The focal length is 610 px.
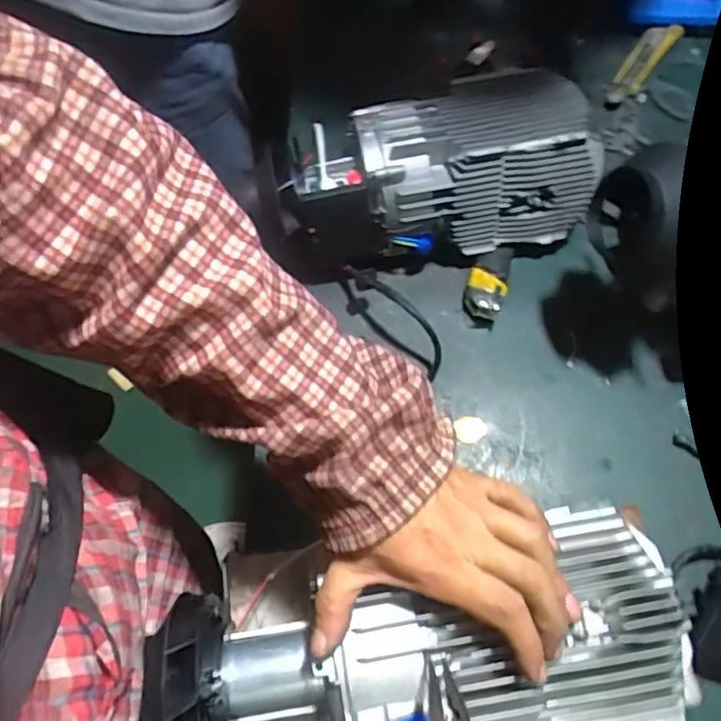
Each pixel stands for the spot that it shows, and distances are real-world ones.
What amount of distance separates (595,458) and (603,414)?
0.043 meters

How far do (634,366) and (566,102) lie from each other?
0.252 m

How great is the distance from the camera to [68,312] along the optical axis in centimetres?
28.1

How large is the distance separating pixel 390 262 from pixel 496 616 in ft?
1.267

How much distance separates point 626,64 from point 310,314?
0.623m

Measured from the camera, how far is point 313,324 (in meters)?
0.309

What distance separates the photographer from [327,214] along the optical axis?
55.1 centimetres

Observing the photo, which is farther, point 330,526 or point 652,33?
point 652,33

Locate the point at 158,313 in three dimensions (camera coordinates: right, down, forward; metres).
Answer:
(-0.089, -0.021, 0.268)

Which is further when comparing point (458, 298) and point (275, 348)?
point (458, 298)

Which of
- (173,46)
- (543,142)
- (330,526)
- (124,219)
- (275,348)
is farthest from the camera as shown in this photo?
(173,46)

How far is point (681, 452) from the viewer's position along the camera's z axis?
0.540m

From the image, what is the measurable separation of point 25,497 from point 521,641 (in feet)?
0.810

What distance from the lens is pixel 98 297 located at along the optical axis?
0.271 m

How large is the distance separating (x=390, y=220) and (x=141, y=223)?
344mm

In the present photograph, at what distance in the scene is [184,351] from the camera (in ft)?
0.949

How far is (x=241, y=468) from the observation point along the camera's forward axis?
1.318m

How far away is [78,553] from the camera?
12.08 inches

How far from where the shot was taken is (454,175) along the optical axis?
53.6 centimetres

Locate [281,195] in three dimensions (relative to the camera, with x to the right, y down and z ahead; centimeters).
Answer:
(-7.3, -15.2, 56.0)

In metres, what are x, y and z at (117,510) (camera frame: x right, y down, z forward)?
(-0.145, 0.089, 0.362)

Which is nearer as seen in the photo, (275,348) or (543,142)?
(275,348)

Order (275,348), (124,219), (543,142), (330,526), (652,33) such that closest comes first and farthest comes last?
(124,219) < (275,348) < (330,526) < (543,142) < (652,33)
